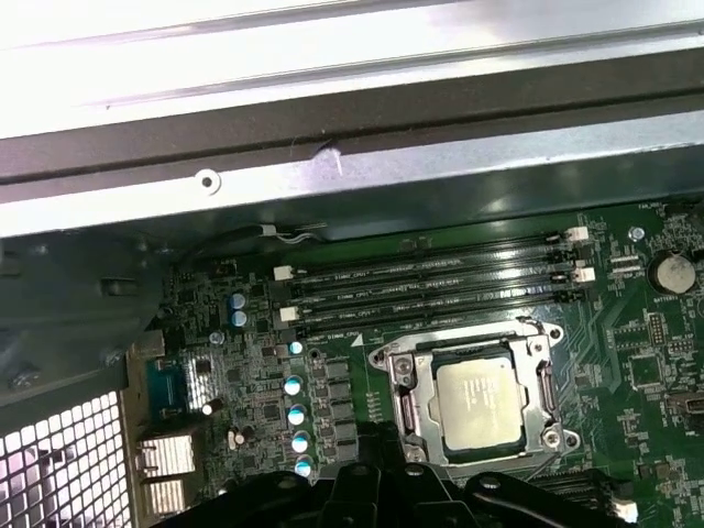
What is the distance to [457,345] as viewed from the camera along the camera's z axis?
0.221 m

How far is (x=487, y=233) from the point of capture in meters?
0.229

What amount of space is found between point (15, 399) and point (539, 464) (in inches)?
8.87

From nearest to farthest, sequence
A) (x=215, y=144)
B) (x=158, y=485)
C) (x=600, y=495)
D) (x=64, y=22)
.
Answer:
(x=215, y=144)
(x=158, y=485)
(x=600, y=495)
(x=64, y=22)

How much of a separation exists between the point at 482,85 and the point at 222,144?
5.0 cm

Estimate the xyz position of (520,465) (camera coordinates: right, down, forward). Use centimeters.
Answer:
(8.6, 10.0, 22.0)

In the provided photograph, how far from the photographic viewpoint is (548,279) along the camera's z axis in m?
0.226

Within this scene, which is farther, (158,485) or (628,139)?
(158,485)

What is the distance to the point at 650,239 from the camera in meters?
0.231

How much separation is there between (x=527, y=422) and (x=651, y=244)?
11.7cm

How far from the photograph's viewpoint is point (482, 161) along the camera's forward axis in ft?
0.269

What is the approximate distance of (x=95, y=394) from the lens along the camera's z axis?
0.172 m

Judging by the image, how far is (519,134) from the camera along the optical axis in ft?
0.270

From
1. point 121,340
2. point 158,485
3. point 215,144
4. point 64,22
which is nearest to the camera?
point 215,144

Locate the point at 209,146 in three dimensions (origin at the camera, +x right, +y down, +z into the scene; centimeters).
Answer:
(-2.7, -2.3, 8.1)

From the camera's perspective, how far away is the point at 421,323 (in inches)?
8.95

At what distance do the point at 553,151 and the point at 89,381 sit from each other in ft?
0.589

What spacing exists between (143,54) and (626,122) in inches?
10.48

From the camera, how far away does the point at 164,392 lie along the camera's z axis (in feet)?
0.718

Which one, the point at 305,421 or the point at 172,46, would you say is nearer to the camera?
the point at 305,421

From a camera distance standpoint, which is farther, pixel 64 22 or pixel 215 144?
pixel 64 22

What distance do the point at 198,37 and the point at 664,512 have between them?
0.367 meters

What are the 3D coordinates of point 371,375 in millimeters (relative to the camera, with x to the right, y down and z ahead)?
(10, 55, 226)
